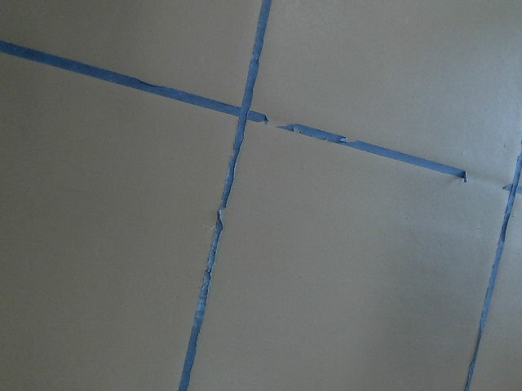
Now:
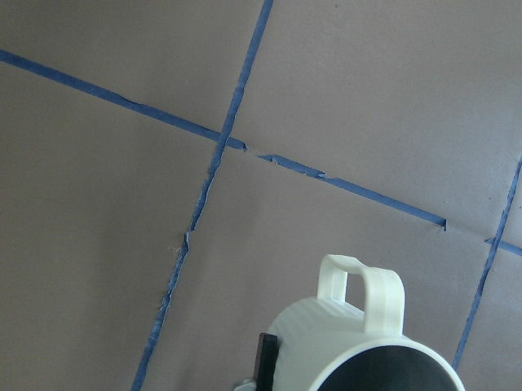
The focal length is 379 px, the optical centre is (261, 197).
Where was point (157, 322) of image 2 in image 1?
[201, 300]
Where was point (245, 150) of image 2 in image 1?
[266, 122]
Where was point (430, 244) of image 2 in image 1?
[452, 197]
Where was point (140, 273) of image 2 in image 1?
[179, 255]
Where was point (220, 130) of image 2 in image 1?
[240, 105]
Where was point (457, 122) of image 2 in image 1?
[468, 73]
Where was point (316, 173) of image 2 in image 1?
[337, 138]
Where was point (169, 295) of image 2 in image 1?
[209, 273]
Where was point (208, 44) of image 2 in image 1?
[219, 18]
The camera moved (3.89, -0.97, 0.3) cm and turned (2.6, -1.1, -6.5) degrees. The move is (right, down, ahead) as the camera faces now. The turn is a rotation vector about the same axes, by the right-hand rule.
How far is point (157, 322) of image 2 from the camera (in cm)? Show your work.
In image 1: (201, 300)
Lens distortion: small
Corrected for the turn = (201, 300) rotated by (-2.6, 1.1, 6.5) degrees = (195, 311)
Parallax in x = 195 − 157 = 38 px
Pixels from centre = 195 − 261 = -66 px
Depth = (focal length × move right − pixels from centre × move ahead) ÷ parallax = (379 × 3.89 − (-66) × 0.3) ÷ 38 = (1474.31 − (-19.8)) ÷ 38 = 1494.11 ÷ 38 = 39.3 cm
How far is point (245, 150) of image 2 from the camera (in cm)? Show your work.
In image 1: (266, 122)
Lens distortion: small
Corrected for the turn = (266, 122) rotated by (-2.6, 1.1, 6.5) degrees = (281, 141)
Parallax in x = 281 − 245 = 36 px
Pixels from centre = 281 − 261 = 20 px
Depth = (focal length × move right − pixels from centre × move ahead) ÷ parallax = (379 × 3.89 − 20 × 0.3) ÷ 36 = (1474.31 − 6) ÷ 36 = 1468.31 ÷ 36 = 40.8 cm
